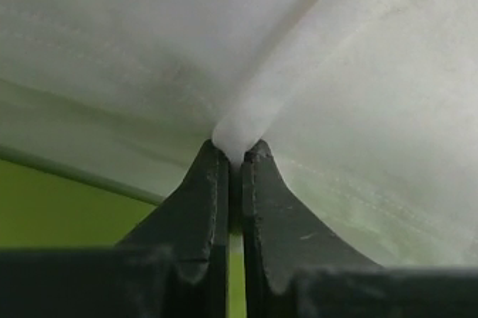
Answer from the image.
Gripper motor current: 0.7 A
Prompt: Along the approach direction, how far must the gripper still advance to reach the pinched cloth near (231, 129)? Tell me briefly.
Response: 0.005 m ahead.

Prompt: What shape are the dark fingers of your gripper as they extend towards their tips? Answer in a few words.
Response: Tapered, narrowing to blunt tips

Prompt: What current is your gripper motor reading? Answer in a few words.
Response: 0.7 A

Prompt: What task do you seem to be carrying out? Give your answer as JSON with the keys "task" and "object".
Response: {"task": "gripping and handling fabric", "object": "white cloth"}

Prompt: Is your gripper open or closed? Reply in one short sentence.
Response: My gripper is closed, or very nearly so.

